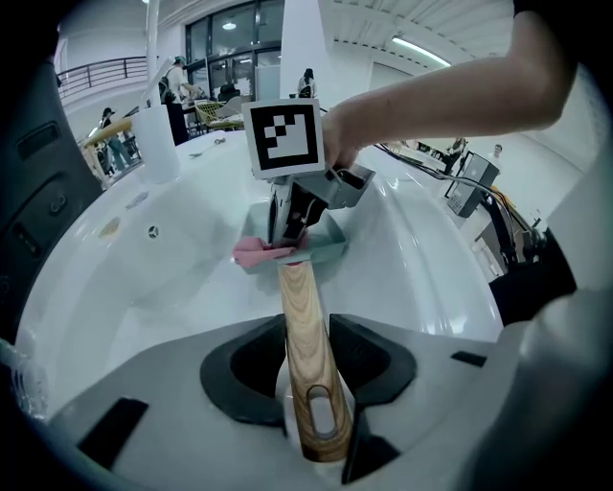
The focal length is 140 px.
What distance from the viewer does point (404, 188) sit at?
0.544ft

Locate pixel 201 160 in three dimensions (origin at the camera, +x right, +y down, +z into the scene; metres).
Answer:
(-0.206, -0.163, 0.221)

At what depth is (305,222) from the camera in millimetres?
173

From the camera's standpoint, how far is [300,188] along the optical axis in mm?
141

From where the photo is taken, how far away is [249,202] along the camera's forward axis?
14.07 inches

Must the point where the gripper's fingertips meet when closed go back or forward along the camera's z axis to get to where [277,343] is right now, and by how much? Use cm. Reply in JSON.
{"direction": "back", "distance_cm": 2.8}

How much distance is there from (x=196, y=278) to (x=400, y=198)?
328 millimetres

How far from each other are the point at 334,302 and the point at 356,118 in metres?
0.237

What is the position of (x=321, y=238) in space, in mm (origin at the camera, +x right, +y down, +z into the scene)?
(26, -11, 267)

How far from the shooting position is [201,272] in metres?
0.221

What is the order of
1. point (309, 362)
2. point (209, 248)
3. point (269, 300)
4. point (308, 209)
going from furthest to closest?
point (209, 248)
point (269, 300)
point (308, 209)
point (309, 362)

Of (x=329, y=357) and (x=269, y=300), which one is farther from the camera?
(x=269, y=300)

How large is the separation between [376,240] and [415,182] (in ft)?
0.391

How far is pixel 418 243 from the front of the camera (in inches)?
4.35

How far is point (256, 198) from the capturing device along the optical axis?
1.194 feet

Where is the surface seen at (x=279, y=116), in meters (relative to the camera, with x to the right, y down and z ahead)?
(-0.023, -0.103, 0.092)

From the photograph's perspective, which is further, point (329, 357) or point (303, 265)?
point (303, 265)

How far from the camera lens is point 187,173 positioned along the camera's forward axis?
7.30 inches

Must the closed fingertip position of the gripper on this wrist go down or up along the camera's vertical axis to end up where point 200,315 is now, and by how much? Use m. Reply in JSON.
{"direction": "down", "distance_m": 0.053}

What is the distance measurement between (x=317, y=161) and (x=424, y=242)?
0.395ft

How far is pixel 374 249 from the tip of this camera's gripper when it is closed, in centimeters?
9.7

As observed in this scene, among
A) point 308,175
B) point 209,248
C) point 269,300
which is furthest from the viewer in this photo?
point 209,248

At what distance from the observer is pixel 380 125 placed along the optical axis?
118 millimetres

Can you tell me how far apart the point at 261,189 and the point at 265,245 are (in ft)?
0.750

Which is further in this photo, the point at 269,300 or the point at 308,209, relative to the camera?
the point at 269,300

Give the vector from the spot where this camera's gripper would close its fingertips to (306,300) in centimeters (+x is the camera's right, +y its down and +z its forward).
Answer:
(-0.8, -0.8, 0.3)

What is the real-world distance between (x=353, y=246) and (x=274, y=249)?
0.113 metres
